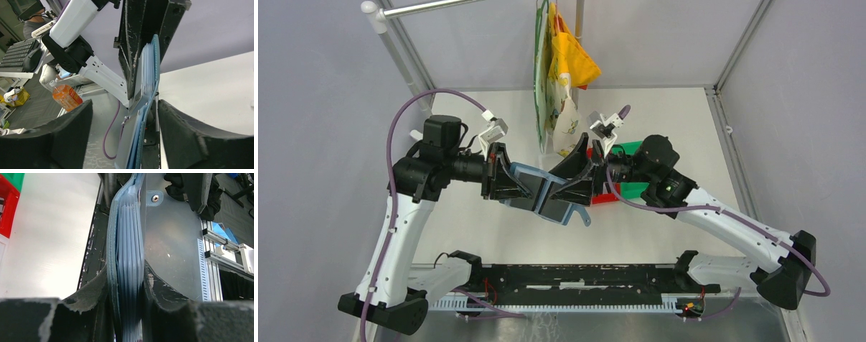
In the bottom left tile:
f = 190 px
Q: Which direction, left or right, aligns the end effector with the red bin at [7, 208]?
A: Left
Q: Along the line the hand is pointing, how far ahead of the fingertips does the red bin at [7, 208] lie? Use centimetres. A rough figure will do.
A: 23 cm
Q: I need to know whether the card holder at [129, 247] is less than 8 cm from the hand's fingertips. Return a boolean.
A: True
